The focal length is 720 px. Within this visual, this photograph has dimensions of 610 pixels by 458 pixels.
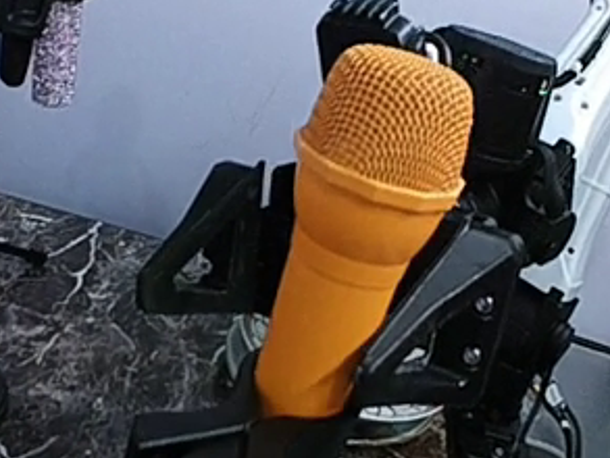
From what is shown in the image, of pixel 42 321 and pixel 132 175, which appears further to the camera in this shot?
pixel 132 175

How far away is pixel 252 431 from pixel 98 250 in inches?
23.08

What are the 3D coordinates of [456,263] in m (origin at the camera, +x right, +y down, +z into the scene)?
(0.052, 0.011, 0.240)

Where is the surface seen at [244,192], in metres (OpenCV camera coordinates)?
(-0.025, -0.015, 0.292)

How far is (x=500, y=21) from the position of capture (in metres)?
0.756

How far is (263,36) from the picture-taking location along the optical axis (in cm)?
79.4

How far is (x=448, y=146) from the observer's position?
18.7 centimetres

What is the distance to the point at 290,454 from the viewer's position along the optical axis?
0.201 m

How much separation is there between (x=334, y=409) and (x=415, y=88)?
100 millimetres

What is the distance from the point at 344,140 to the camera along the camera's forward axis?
0.184m

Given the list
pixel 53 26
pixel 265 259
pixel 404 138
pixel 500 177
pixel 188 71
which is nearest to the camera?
pixel 404 138

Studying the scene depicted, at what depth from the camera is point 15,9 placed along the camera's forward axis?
37.7 cm

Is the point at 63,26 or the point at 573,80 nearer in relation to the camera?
the point at 573,80

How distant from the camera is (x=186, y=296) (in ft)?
0.890

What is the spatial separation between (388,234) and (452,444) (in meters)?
0.480

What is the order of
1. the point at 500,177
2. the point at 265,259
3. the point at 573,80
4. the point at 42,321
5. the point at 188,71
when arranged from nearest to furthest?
the point at 265,259 → the point at 500,177 → the point at 573,80 → the point at 42,321 → the point at 188,71

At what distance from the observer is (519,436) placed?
0.612 metres

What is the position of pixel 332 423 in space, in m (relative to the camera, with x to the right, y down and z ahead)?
(0.009, 0.060, 0.217)

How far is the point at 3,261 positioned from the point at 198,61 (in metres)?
0.320

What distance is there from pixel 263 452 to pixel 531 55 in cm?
23.7

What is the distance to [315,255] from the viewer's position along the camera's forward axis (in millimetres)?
199

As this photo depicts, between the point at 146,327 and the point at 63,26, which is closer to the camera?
the point at 63,26

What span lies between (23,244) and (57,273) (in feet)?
0.217
